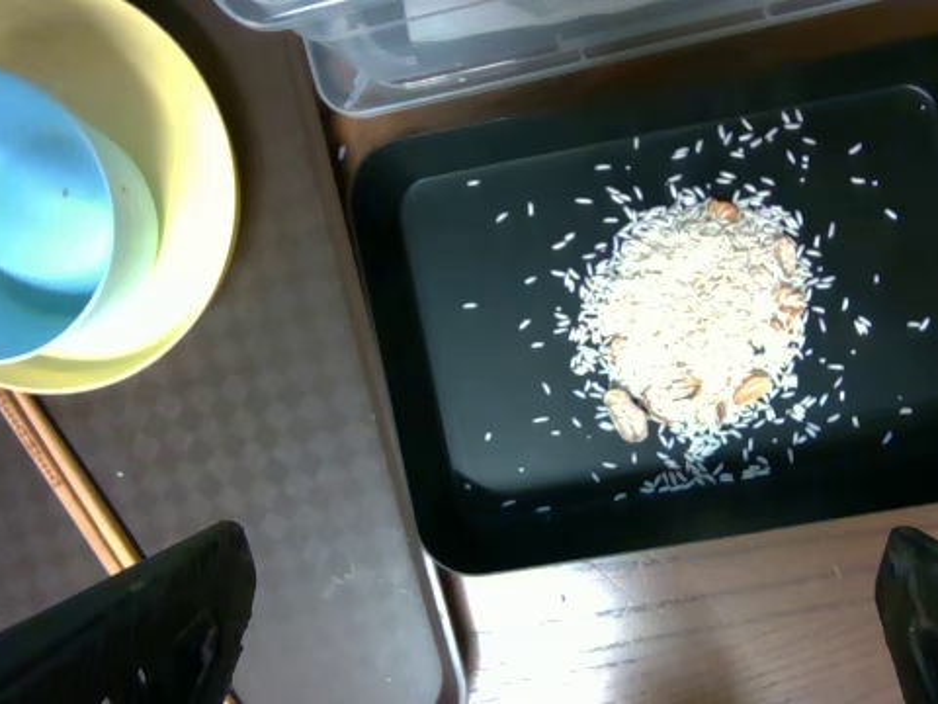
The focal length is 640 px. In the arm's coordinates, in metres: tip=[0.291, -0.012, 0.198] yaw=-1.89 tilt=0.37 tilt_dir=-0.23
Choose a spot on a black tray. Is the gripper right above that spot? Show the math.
Black tray: pixel (921, 98)
Spot straight below the gripper: (575, 397)
Gap right in the picture: about 0.154 m
Gap up in the picture: about 0.137 m
Picture right, in the arm's axes = (cos(yaw), sin(yaw)) = (cos(-1.89), sin(-1.89)) = (-0.314, -0.949)
Picture up, in the arm's axes = (-sin(yaw), cos(yaw)) = (0.949, -0.314)
Move = gap right * picture right + gap up * picture up = 0.154 * (-0.314, -0.949) + 0.137 * (0.949, -0.314) = (0.082, -0.189) m
New position = tip + move = (0.291, -0.012) + (0.082, -0.189) = (0.373, -0.201) m
Distance to move = sqrt(0.082^2 + (-0.189)^2) = 0.206 m
Lined up (within 0.02 m)? 0.206 >= 0.02, so no
